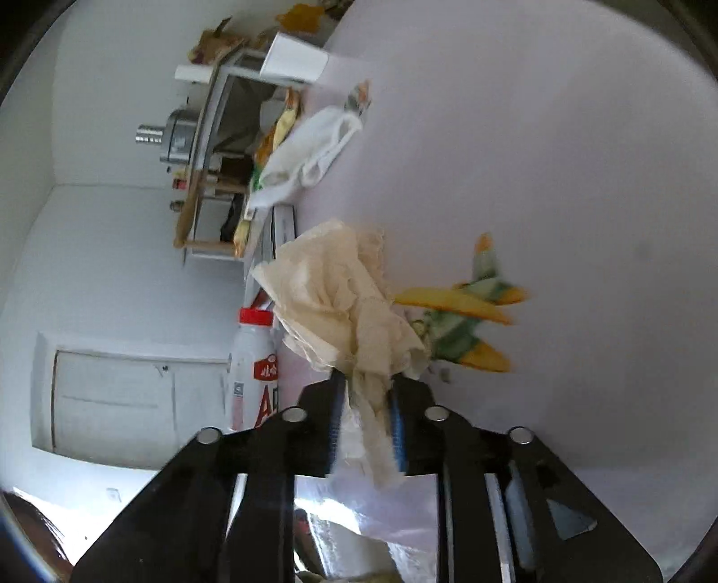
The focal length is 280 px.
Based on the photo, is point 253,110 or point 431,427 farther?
point 253,110

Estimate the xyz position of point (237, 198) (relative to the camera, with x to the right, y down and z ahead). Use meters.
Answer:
(-0.745, -0.555, 1.387)

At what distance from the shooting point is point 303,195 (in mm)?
232

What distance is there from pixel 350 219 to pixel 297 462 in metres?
0.125

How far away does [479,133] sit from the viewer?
78 millimetres

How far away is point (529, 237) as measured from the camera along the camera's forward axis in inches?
2.53

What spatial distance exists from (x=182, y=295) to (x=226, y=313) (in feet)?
1.313

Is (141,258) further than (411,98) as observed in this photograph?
Yes

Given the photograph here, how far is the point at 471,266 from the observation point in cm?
8.2

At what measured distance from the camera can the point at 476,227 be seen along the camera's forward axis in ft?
0.263

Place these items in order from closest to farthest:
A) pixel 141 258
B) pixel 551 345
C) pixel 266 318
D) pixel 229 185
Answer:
pixel 551 345 < pixel 266 318 < pixel 229 185 < pixel 141 258

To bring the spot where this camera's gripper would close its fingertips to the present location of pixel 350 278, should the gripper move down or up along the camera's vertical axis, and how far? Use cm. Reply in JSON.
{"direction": "up", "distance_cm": 4.4}

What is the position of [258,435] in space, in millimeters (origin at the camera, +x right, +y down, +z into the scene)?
(-30, 39, 65)

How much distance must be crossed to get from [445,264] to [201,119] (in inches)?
45.63

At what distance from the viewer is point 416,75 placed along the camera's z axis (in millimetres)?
107

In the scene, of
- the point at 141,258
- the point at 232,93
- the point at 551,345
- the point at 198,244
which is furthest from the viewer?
the point at 141,258

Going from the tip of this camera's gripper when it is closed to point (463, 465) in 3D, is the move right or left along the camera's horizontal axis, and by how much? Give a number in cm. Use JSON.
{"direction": "right", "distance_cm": 2.2}

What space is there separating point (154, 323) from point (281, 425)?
219.8 cm

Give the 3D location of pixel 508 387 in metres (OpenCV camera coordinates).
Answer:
(0.039, 0.026, 0.066)

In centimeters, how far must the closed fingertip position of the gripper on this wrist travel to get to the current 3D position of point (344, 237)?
6.8

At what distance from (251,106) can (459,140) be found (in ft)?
6.906

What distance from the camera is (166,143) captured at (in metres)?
0.872

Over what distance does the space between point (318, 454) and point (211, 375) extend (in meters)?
2.168

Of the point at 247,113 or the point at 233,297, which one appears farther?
the point at 233,297

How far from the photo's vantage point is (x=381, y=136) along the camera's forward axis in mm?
130

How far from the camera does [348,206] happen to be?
156mm

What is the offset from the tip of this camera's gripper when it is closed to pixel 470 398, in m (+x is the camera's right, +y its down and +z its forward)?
(0.031, -0.004, -0.052)
